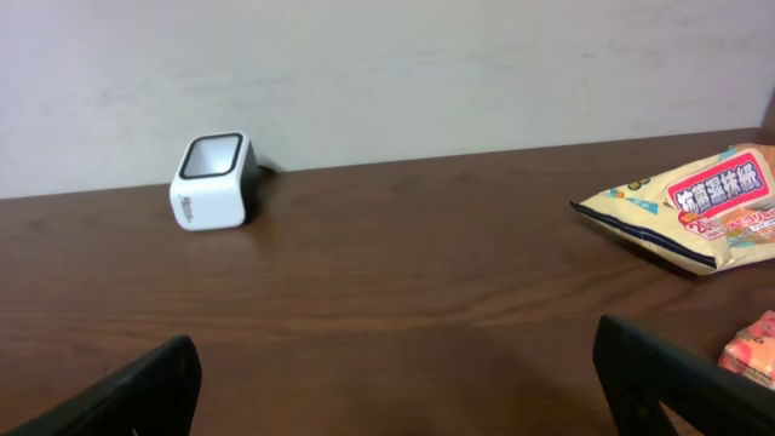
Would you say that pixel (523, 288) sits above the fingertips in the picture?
yes
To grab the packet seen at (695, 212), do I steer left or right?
right
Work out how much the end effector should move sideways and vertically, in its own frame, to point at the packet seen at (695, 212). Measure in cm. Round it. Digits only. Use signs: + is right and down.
28, 7
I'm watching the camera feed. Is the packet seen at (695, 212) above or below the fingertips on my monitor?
above
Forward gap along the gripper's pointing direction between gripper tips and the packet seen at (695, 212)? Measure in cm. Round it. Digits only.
26
